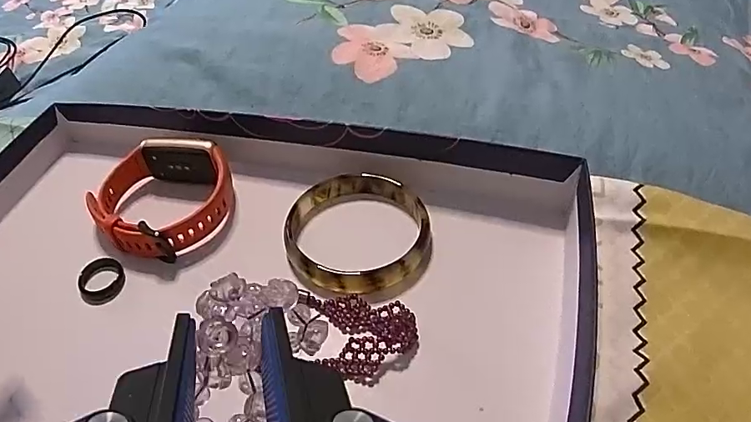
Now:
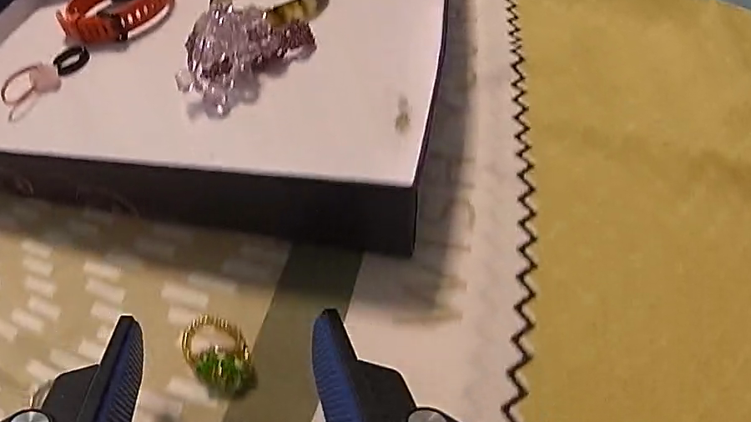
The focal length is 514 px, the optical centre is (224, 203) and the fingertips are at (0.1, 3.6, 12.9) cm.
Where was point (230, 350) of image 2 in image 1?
out of view
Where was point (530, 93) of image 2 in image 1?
out of view
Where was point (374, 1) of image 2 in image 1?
[485, 248]
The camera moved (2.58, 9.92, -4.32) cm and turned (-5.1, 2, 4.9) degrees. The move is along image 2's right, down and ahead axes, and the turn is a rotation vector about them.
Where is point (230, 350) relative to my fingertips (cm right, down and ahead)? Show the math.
Same point in image 1: out of view, so can't triangulate
Estimated depth ~ 13.3 cm
Right of the camera = (x - centre x) * depth / focal length = (230 - 224) * 13.3 / 514 = 0.2 cm
Down from the camera = (y - centre y) * depth / focal length = (350 - 203) * 13.3 / 514 = 3.8 cm
Offset = (right, down, depth) - fingertips = (0.2, 3.8, 13.3) - (0.1, 3.6, 12.9) = (0.1, 0.2, 0.4) cm
Would closing now pinch that exact spot? yes
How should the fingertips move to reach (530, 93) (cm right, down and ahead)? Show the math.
Same point in image 1: out of view, so can't triangulate
Estimated depth ~ 17.1 cm
Right of the camera ~ 11.9 cm
Down from the camera ~ -4.3 cm
Offset = (right, down, depth) - fingertips = (11.9, -4.3, 17.1) - (0.1, 3.6, 12.9) = (11.8, -7.9, 4.2) cm
Would closing now pinch that exact spot? no
